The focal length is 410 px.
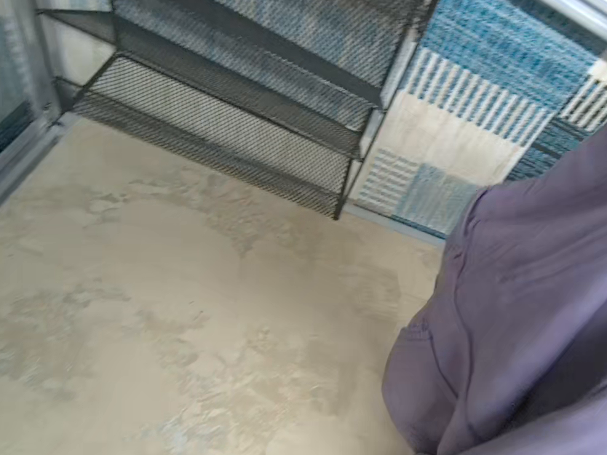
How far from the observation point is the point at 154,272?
0.527 metres

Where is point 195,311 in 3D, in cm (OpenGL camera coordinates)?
(-11.6, -9.2, -50.5)

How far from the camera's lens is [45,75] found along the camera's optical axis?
2.081ft

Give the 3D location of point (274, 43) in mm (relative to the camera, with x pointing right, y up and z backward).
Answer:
(-27, 203, -536)

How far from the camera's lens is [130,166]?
619 mm

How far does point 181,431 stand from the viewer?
0.424 m

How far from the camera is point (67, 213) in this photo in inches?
21.75

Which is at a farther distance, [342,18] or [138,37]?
[138,37]

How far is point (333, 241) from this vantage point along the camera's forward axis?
0.616 metres

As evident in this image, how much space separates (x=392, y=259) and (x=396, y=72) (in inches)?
9.72

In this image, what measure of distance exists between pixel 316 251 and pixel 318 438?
24.0 cm

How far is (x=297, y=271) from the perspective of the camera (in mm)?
569

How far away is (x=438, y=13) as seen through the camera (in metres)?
0.479

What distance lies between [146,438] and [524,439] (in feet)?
1.189

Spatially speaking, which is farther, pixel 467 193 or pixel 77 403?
pixel 467 193

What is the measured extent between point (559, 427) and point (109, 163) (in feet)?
1.955

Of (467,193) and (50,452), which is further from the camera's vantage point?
(467,193)

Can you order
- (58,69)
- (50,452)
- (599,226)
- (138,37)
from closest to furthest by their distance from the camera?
(599,226) < (50,452) < (138,37) < (58,69)

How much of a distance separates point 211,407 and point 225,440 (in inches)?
1.37

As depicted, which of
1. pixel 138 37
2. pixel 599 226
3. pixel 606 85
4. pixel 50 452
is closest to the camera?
pixel 599 226

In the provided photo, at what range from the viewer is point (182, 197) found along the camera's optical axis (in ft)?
1.984

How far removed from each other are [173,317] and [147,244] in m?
0.098

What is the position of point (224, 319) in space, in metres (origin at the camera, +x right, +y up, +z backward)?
(-0.086, -0.102, -0.506)
